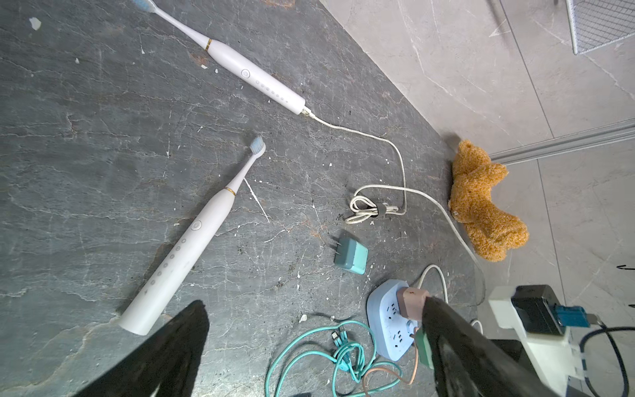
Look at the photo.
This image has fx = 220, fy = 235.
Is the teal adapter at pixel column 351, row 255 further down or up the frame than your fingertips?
up
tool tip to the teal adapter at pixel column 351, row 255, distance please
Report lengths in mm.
244
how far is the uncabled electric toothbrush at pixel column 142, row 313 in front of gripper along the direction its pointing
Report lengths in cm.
5.7
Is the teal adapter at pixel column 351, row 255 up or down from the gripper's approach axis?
down
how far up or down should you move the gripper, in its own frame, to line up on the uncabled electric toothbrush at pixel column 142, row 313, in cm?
down 7.9
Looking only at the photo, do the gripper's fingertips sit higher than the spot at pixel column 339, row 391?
yes
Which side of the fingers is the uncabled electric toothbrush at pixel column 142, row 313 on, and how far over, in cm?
left 14.3
